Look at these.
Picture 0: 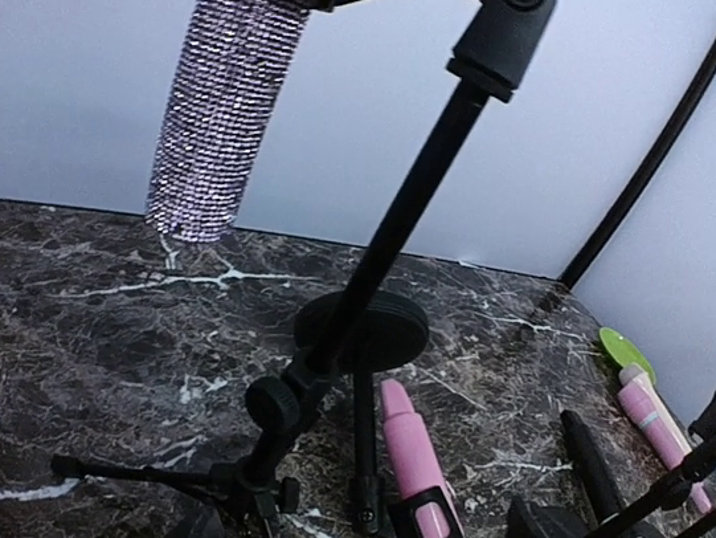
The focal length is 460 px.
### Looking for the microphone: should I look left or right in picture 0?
Left

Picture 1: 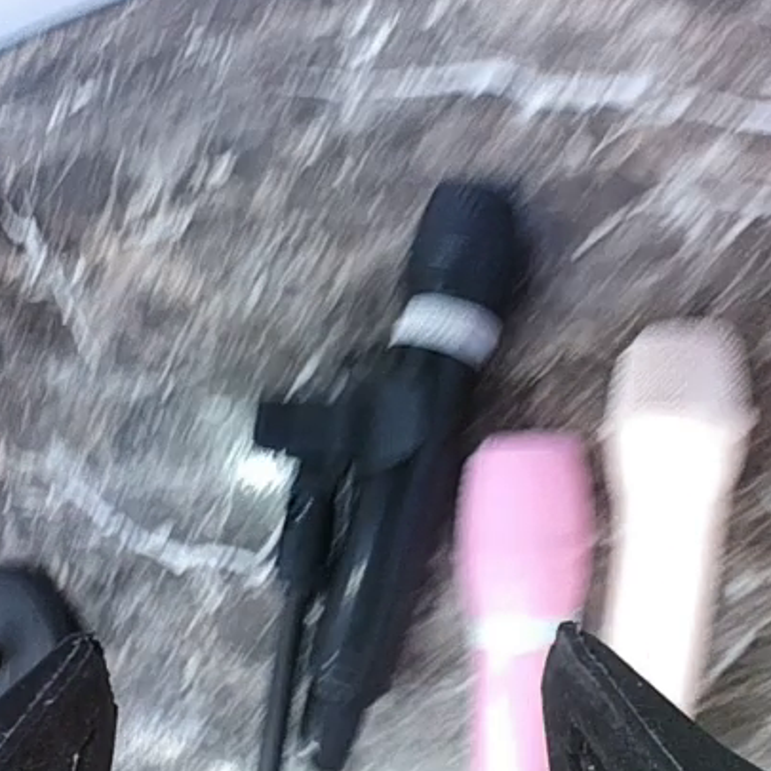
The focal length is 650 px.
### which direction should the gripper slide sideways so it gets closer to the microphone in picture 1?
Right

